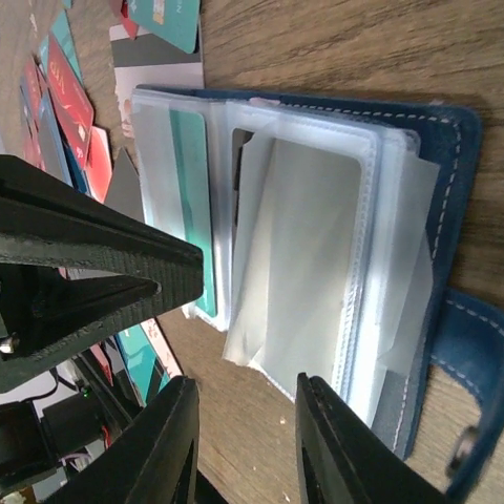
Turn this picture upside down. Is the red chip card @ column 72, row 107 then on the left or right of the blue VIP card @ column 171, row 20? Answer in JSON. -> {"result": "right"}
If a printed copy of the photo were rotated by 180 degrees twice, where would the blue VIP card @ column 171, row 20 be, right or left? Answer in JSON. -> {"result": "left"}
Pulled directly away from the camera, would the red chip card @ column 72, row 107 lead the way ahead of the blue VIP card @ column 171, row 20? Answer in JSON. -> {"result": "yes"}
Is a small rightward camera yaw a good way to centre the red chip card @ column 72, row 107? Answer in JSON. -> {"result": "no"}
